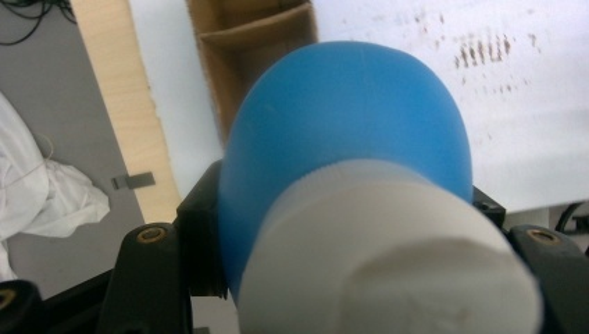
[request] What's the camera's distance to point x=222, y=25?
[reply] 0.35 m
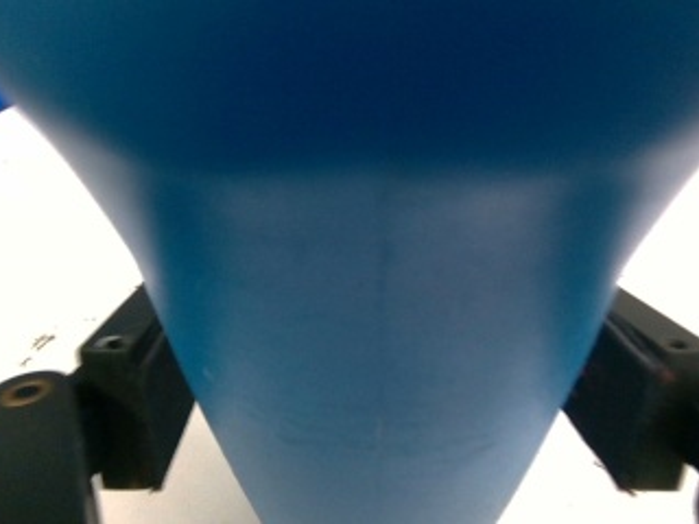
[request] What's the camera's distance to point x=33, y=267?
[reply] 0.22 m
